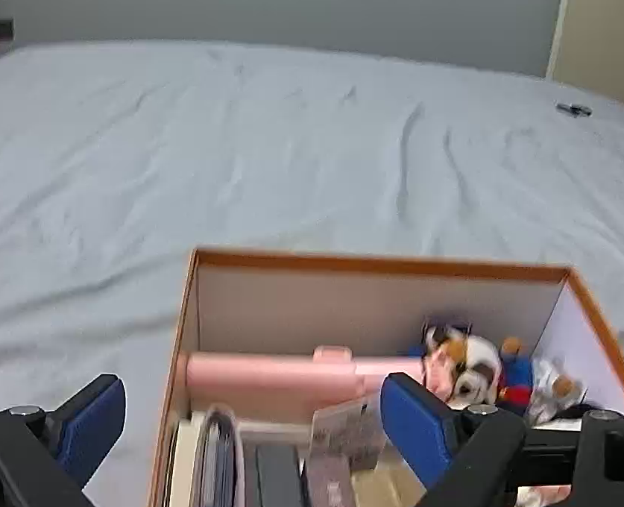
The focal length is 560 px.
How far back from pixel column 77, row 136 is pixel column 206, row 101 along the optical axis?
0.145 m
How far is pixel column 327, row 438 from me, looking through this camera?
0.282 m
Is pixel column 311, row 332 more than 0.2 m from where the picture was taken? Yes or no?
yes
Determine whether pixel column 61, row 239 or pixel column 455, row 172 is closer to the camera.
pixel column 61, row 239
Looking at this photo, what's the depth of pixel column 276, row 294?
0.392 m
